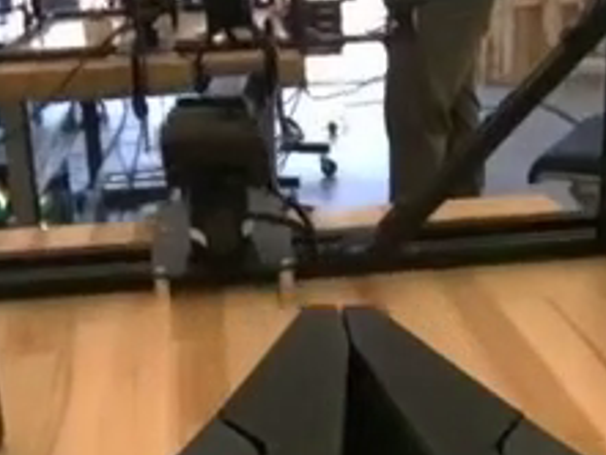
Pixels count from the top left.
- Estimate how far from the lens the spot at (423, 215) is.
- 79.0 cm.
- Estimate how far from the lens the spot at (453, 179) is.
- 77.4 cm.
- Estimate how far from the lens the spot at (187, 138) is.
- 74.8 cm.
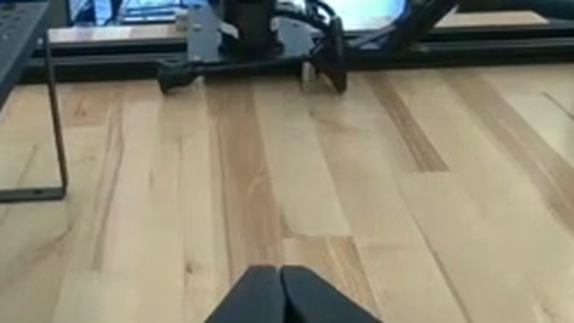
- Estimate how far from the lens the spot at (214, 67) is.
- 70.2 cm.
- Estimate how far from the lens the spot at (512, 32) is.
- 78.1 cm.
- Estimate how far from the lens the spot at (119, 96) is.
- 67.5 cm.
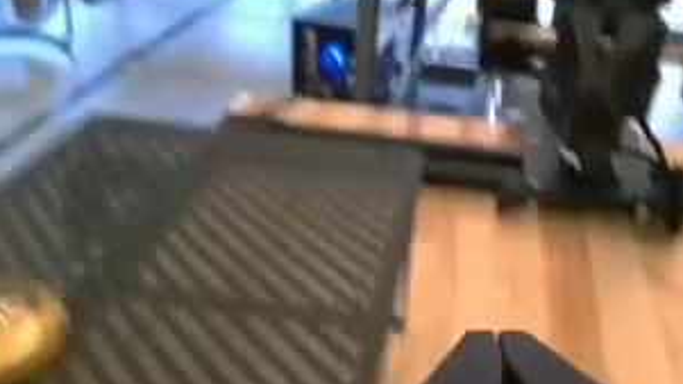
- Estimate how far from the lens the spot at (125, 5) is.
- 459.7 cm.
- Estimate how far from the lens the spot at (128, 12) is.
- 450.2 cm.
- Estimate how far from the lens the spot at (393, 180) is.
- 43.7 cm.
